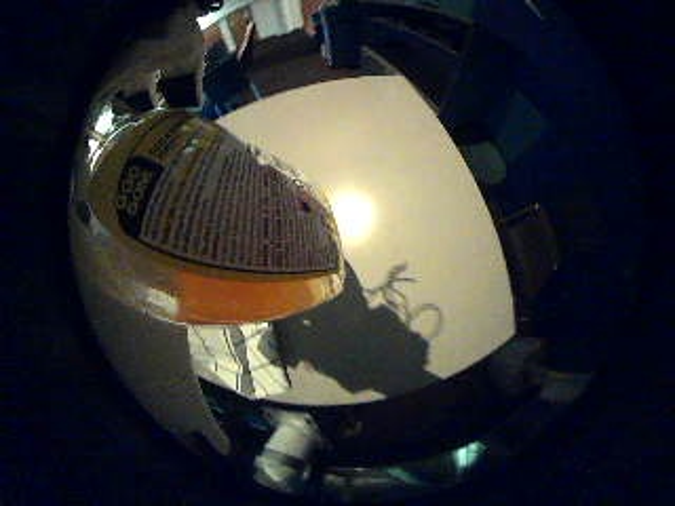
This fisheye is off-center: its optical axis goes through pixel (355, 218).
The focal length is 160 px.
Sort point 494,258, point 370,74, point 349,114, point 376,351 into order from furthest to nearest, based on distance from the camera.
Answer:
point 370,74 → point 349,114 → point 494,258 → point 376,351

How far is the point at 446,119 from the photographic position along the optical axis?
0.849 metres

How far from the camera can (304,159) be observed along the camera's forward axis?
1.069 feet

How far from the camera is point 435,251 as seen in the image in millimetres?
255

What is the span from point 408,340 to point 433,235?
0.611ft

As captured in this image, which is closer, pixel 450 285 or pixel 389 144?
pixel 450 285

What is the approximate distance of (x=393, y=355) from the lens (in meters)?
0.198

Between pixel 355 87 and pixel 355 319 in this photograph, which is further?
pixel 355 87

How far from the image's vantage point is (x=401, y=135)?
0.344 m

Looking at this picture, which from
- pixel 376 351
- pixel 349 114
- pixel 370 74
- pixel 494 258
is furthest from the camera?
pixel 370 74

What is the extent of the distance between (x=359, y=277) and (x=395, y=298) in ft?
0.223

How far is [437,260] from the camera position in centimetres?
25.0

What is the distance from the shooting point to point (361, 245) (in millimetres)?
263

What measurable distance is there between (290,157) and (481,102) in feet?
4.064

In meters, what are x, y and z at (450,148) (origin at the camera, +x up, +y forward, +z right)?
(0.154, 0.332, 0.224)

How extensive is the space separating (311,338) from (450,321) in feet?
0.776

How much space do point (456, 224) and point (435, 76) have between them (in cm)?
108.1

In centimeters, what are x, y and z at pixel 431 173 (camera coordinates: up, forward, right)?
(8.1, 30.7, 15.4)

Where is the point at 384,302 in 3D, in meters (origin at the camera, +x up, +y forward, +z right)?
(-0.144, 0.230, 0.044)

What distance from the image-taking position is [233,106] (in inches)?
58.93

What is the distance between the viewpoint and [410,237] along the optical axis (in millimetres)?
265

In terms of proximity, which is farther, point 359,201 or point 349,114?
point 349,114

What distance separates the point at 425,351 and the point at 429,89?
1.348m
